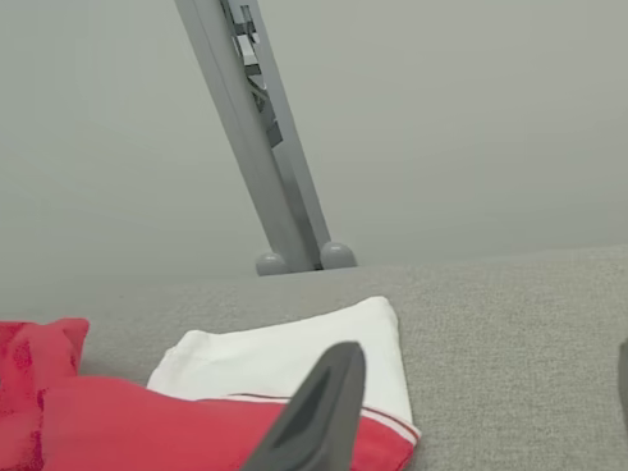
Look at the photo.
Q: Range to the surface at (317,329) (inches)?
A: Approx. 13.6 inches.
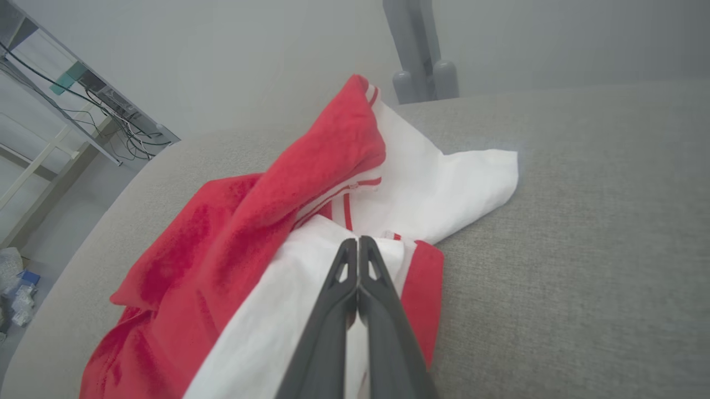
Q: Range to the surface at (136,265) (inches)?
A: Approx. 7.5 inches.
